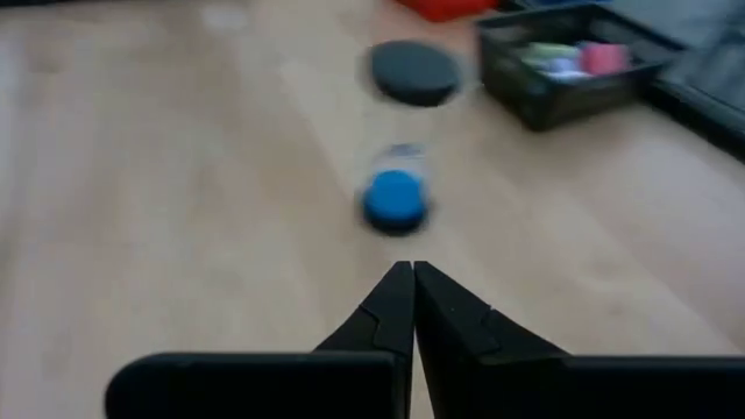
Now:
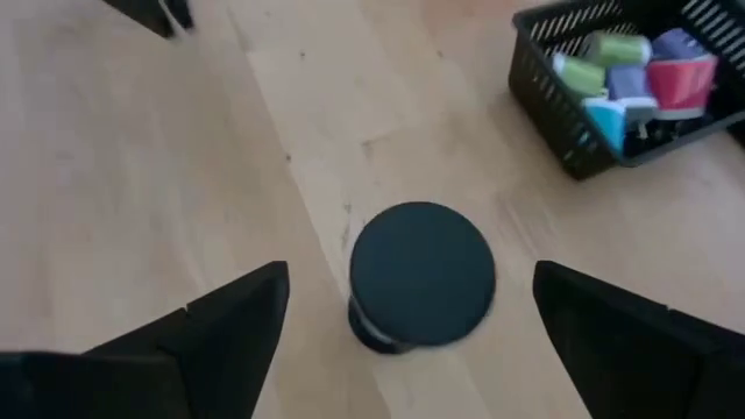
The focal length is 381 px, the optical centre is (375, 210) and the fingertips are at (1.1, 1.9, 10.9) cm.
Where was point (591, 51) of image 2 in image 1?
[532, 50]
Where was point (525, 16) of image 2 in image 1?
[484, 21]
